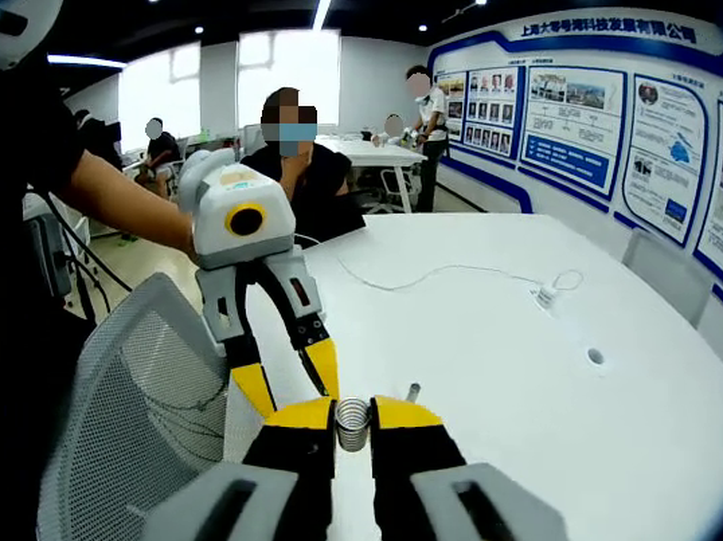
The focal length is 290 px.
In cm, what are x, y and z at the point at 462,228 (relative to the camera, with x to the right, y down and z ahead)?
(31.2, -12.7, 82.6)

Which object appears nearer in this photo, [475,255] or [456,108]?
[475,255]

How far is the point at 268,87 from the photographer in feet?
11.779

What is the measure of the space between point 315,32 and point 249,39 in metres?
1.058

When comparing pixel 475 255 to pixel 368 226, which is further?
pixel 368 226

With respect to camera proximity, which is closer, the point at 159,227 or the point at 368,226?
the point at 159,227

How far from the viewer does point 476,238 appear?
77.0 centimetres

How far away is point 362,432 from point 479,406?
0.915 feet

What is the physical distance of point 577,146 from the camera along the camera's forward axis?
1702 mm

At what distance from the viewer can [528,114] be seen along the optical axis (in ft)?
7.085

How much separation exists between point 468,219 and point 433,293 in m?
0.487

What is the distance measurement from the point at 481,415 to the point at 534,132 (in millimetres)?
2865

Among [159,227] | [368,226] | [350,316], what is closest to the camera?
[159,227]

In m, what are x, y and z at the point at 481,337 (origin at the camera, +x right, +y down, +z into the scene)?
(0.198, 0.111, 0.429)

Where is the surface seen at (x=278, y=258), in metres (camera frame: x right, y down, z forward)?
(-0.064, -0.009, 0.214)

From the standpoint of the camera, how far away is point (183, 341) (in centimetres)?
31.9

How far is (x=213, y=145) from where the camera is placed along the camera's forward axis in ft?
12.340

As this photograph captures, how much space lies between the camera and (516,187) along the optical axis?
2613mm

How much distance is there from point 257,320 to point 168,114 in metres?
4.850

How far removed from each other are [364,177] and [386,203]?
0.326 m

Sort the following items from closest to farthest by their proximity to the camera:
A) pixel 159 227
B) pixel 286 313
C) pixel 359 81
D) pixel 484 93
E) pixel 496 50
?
pixel 286 313 < pixel 159 227 < pixel 496 50 < pixel 484 93 < pixel 359 81

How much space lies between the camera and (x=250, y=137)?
3405 mm

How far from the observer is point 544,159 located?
2.120m
